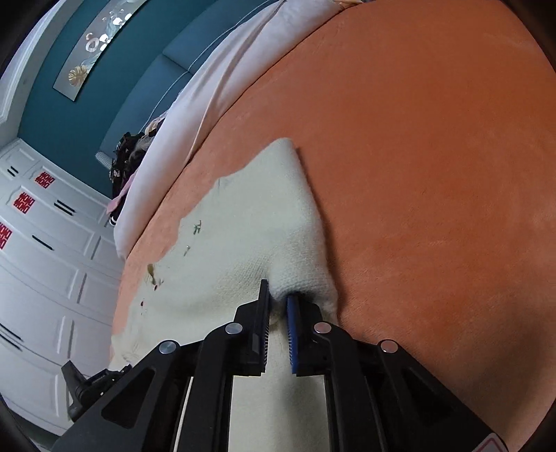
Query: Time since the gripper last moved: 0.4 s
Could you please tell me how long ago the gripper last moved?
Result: 0.4 s ago.
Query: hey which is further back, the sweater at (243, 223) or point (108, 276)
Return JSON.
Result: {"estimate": "point (108, 276)"}
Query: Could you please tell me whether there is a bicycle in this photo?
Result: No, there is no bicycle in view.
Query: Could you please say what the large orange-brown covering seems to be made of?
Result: It seems to be made of soft fabric.
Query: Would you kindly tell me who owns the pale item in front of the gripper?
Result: I'm afraid I can't tell from the photo who owns it.
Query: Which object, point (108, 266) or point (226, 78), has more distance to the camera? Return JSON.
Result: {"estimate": "point (108, 266)"}
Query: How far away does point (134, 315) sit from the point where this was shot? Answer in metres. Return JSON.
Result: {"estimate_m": 0.346}
